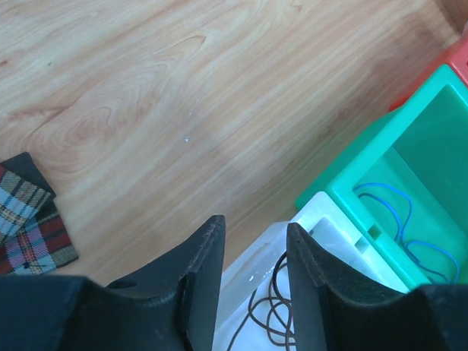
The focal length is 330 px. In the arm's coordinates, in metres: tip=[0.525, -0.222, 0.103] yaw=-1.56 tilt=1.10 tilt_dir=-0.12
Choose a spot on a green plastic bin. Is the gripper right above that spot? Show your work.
Green plastic bin: pixel (434, 151)
Going straight down, the gripper lands at: (226, 236)
Gap right in the picture ≈ 0.148 m
Gap up in the picture ≈ 0.064 m
Picture right, in the arm's axes = (cos(yaw), sin(yaw)) = (cos(-1.56), sin(-1.56)) = (0.011, -1.000)
Picture up, in the arm's axes = (-sin(yaw), cos(yaw)) = (1.000, 0.011)
Move = gap right · picture right + gap up · picture up = 0.148 · (0.011, -1.000) + 0.064 · (1.000, 0.011) = (0.066, -0.147) m
Target = tip + move = (0.525, -0.222) + (0.066, -0.147) = (0.591, -0.369) m
Length of the move = √(0.066² + (-0.147)²) = 0.161 m
Lined up (within 0.02 m)? 0.161 ≥ 0.02, so no
